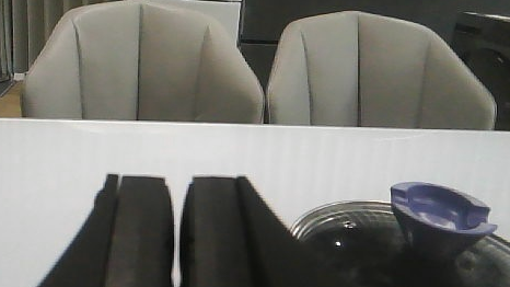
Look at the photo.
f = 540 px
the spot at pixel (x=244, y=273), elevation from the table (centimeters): 23.5
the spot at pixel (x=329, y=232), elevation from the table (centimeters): 8.5
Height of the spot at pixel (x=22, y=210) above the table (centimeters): 0.0
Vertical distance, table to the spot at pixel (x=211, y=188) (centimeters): 23.8
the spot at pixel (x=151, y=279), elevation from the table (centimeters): 23.6
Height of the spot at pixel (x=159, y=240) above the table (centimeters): 23.7
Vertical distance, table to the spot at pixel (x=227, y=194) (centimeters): 23.8
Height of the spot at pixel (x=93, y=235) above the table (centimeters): 23.8
